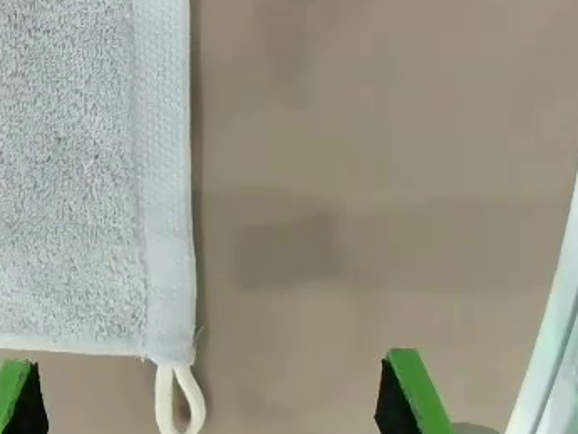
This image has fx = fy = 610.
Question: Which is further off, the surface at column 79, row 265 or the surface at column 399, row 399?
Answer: The surface at column 79, row 265

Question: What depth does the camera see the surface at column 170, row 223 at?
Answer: 19.6 cm

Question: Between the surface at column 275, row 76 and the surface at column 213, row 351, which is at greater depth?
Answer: The surface at column 213, row 351

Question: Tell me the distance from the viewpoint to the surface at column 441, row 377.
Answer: 22.6 cm

